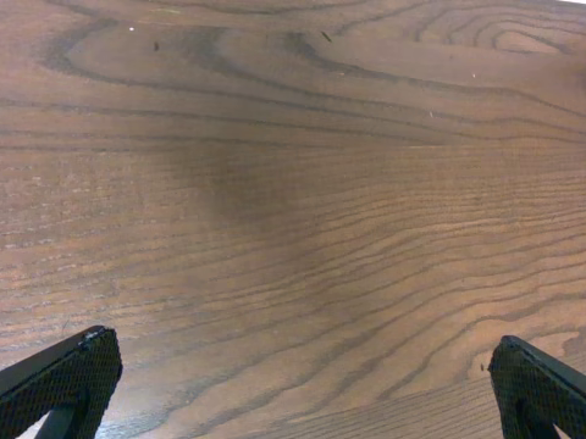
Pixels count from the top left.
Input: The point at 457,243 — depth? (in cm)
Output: 32.4 centimeters
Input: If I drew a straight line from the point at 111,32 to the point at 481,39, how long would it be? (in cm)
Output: 32.3 centimeters
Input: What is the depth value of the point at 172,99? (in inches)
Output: 11.0 inches
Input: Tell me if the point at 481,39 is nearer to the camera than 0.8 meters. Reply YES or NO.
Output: YES
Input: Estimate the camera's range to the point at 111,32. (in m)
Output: 0.274 meters
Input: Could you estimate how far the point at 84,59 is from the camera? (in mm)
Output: 267 millimeters
